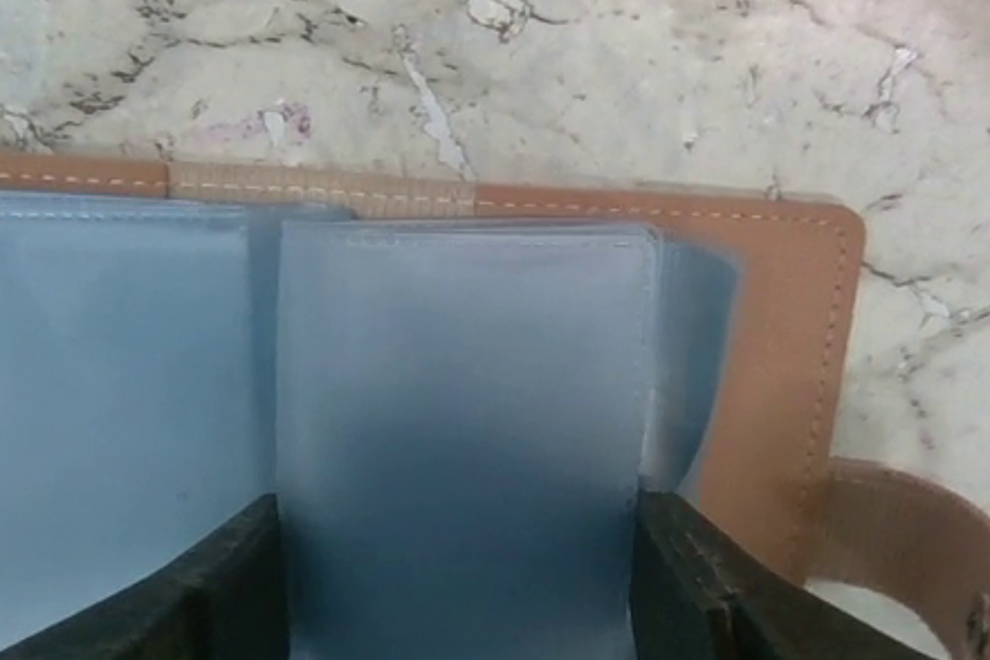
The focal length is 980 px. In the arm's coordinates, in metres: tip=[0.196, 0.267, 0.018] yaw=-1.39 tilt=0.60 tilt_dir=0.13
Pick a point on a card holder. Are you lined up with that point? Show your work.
Card holder: at (499, 351)
Spot straight below the gripper: (465, 512)
Gap right in the picture ≈ 0.004 m
Gap up in the picture ≈ 0.029 m
Picture right, in the arm's axes = (cos(yaw), sin(yaw)) = (cos(-1.39), sin(-1.39)) = (0.180, -0.984)
Picture up, in the arm's axes = (-sin(yaw), cos(yaw)) = (0.984, 0.180)
Move = gap right × picture right + gap up × picture up = 0.004 × (0.180, -0.984) + 0.029 × (0.984, 0.180) = (0.029, 0.001) m
Goal = tip + move = (0.196, 0.267) + (0.029, 0.001) = (0.225, 0.268) m
Distance to move = √(0.029² + 0.001²) = 0.029 m
Lined up (within 0.02 m)? 0.029 ≥ 0.02, so no
